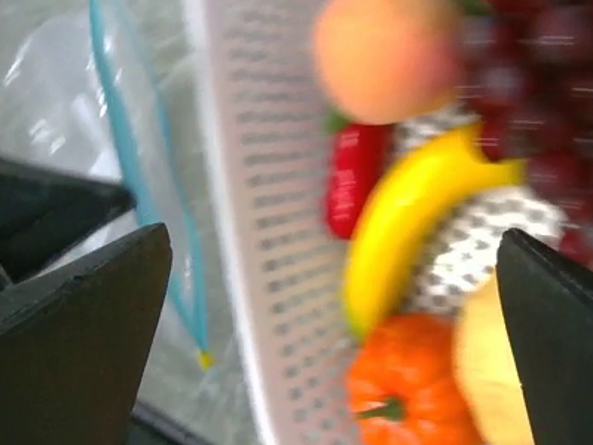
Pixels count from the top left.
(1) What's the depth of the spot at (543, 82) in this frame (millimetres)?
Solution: 187 mm.
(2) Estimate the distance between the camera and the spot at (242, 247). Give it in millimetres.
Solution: 314 mm.
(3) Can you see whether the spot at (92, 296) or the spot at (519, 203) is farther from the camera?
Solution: The spot at (519, 203).
